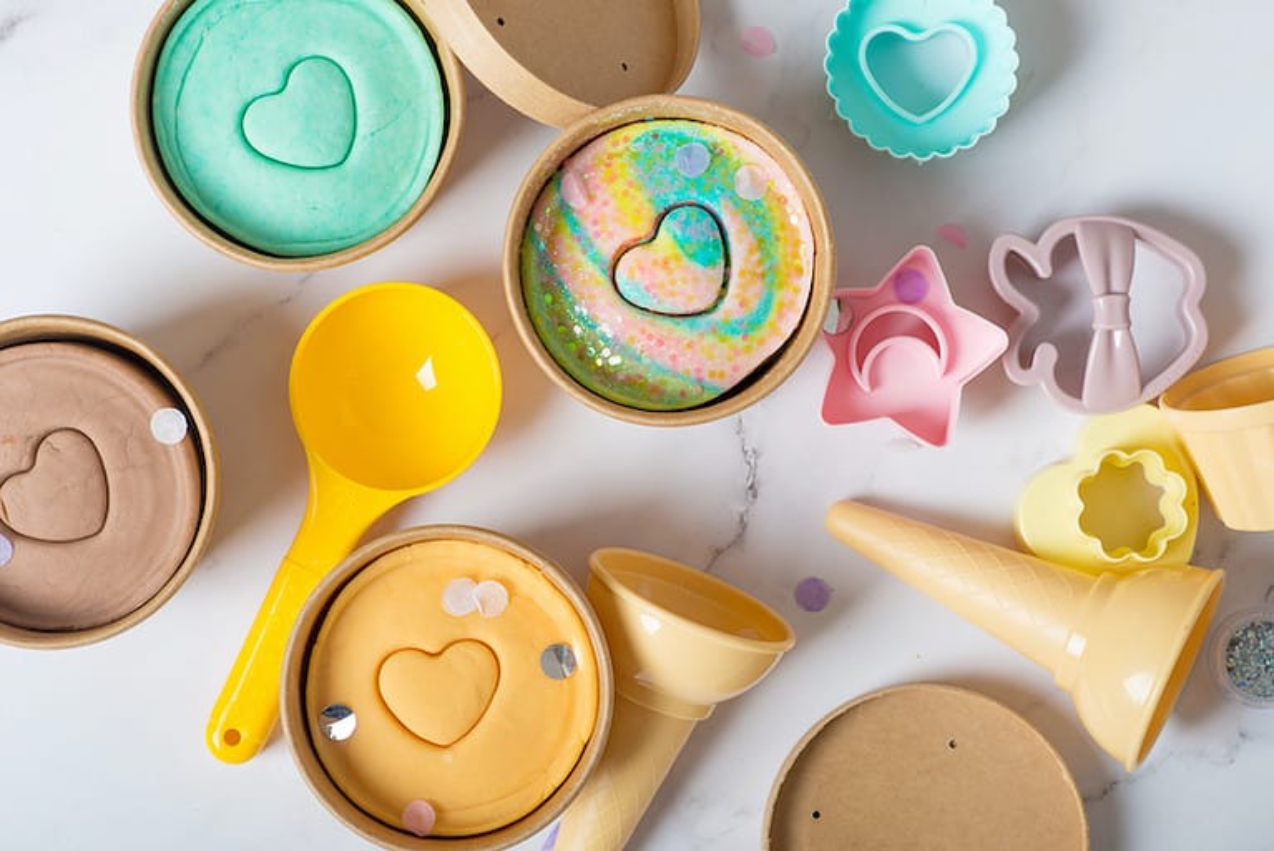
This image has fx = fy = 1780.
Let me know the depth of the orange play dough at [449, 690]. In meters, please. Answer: 0.495 meters
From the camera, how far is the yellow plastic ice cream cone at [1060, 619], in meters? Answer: 0.512 meters
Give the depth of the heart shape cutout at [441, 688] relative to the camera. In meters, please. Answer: 0.495 meters
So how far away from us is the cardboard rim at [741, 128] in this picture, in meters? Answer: 0.491 meters
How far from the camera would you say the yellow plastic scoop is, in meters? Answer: 0.521 meters
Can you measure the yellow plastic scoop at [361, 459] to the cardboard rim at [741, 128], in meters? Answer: 0.146 meters
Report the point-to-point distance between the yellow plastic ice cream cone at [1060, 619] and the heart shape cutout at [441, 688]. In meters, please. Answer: 0.178 meters
